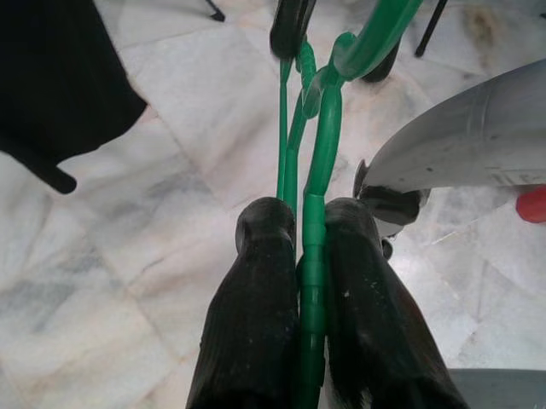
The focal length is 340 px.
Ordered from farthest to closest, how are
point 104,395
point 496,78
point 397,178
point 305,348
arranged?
point 104,395 → point 397,178 → point 496,78 → point 305,348

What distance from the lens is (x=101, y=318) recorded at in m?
0.726

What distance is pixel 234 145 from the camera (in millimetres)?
848

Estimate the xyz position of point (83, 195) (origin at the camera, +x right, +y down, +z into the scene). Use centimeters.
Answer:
(-44.6, -2.1, 79.0)

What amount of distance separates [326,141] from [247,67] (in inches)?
34.93

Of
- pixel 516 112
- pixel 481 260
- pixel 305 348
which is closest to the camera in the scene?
pixel 305 348

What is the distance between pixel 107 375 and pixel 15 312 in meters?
0.239

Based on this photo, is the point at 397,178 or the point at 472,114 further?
the point at 397,178

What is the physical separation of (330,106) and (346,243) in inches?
1.45

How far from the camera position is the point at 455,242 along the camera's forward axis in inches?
32.99

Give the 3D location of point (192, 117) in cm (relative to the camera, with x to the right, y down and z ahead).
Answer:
(-20.9, -21.9, 86.0)

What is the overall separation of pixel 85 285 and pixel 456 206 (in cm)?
88.9

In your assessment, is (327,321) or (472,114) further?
(472,114)

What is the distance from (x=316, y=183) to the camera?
9.2 cm

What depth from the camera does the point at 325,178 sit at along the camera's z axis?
92 millimetres

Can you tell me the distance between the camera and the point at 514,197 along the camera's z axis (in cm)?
88.0

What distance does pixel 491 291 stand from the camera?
0.815 metres

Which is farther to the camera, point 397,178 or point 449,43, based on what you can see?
point 449,43

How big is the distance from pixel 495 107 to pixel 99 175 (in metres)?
0.797

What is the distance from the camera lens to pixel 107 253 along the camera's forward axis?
759mm

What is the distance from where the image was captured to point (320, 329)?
6.8cm

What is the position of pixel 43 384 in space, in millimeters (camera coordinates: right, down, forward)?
(-471, 366, 690)

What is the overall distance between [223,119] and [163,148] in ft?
0.536
